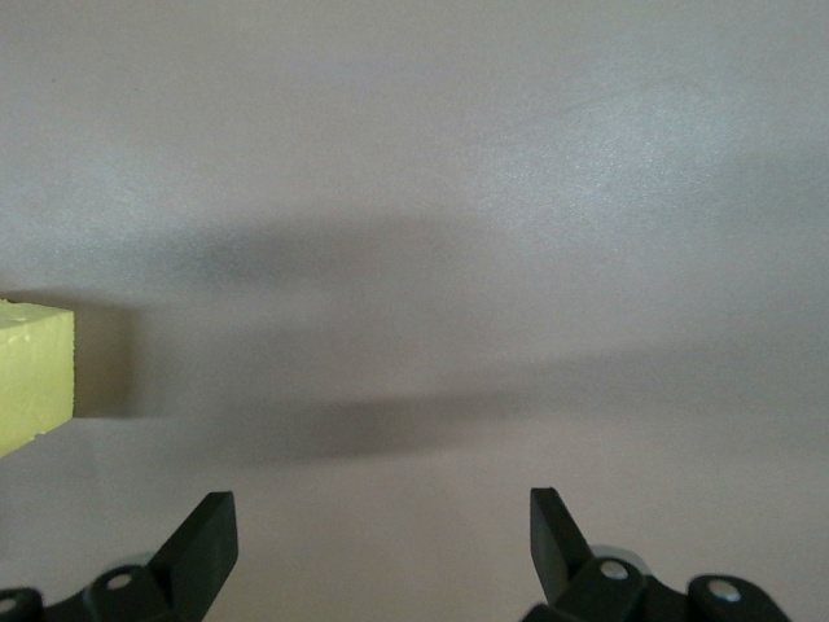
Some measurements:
In the left-right direction, the yellow block seen at (x=35, y=333) is displaced from the claw by 16 cm to the left.
In the gripper's forward direction, the gap from the tips to the yellow block seen at (x=35, y=333) measures 7 cm.
